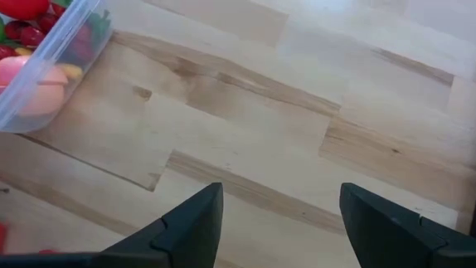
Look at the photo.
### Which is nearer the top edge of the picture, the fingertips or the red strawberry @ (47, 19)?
The red strawberry @ (47, 19)

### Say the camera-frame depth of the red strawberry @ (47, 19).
25.7cm

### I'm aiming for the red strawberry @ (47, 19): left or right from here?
Left

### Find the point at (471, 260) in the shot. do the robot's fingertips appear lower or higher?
Higher

